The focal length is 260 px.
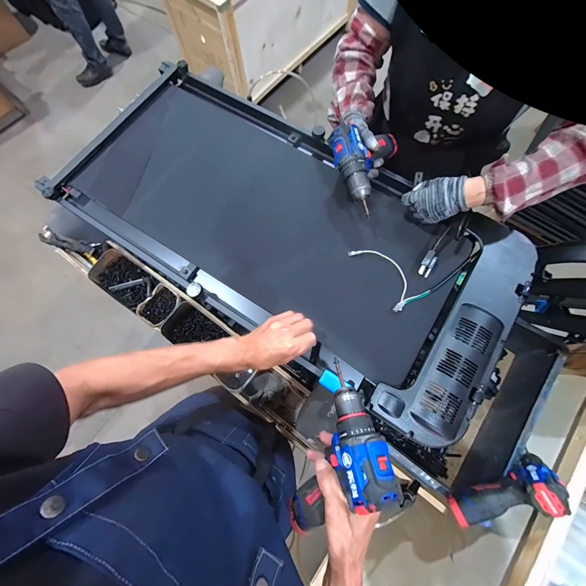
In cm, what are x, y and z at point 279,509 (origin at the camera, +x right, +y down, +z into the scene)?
(-2.3, 35.8, 42.8)

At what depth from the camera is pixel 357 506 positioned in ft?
0.96

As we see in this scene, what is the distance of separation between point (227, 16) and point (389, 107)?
1272mm

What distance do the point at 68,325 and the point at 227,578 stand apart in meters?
2.15

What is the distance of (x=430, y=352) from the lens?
0.48m

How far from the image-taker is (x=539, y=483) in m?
0.47

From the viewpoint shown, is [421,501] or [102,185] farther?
[421,501]

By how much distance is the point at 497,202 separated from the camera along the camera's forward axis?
0.46 meters

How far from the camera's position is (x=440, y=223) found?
0.58 m

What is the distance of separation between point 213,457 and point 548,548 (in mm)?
635

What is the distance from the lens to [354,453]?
1.023 ft

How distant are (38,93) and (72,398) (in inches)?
104.40

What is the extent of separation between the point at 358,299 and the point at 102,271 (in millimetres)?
849

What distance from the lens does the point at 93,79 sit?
6.055ft

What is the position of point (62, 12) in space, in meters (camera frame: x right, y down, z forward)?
(-1.517, -1.845, 1.701)

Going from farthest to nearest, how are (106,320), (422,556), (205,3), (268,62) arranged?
1. (106,320)
2. (268,62)
3. (205,3)
4. (422,556)

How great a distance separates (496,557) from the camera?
0.55 m

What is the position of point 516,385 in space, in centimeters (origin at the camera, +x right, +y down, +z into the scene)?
(60.9, 25.1, 70.4)

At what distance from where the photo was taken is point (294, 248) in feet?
1.88

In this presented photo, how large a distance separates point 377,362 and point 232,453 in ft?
1.01

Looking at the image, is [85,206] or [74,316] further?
[74,316]

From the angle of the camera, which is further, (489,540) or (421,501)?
(421,501)

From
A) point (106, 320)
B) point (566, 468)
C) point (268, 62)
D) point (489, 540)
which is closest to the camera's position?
point (566, 468)
